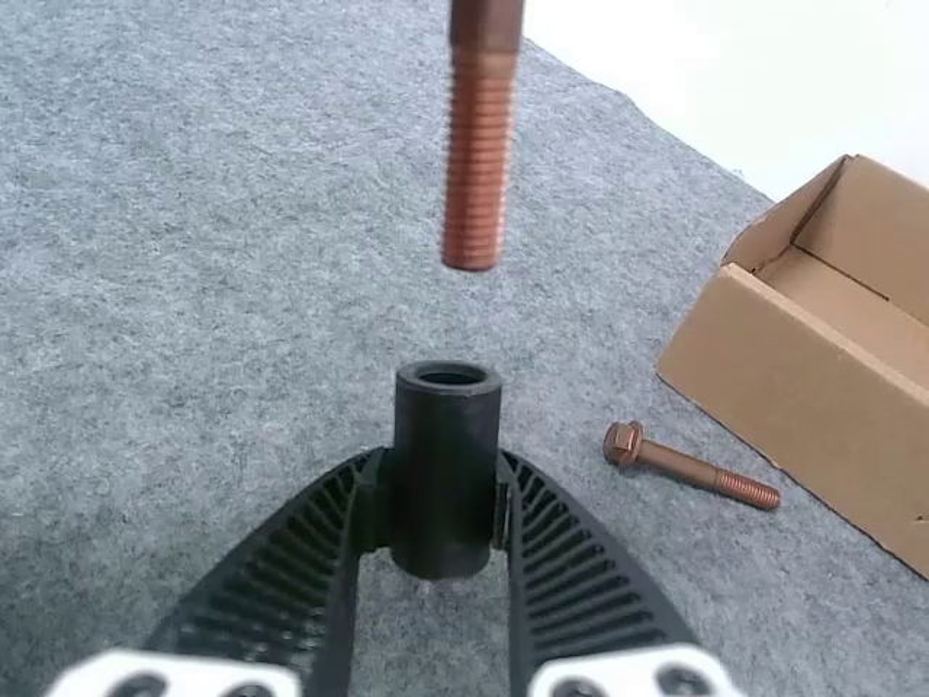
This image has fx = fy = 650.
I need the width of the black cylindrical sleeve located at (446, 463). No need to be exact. Somewhere near 2 cm.
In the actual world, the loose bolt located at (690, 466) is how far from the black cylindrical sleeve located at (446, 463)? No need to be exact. I get 17 cm.
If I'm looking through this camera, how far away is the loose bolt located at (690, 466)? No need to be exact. The camera is 26 cm from the loose bolt located at (690, 466).
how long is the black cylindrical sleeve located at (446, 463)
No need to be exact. 4 cm or so.
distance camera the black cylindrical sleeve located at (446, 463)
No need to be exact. It's 12 cm away.
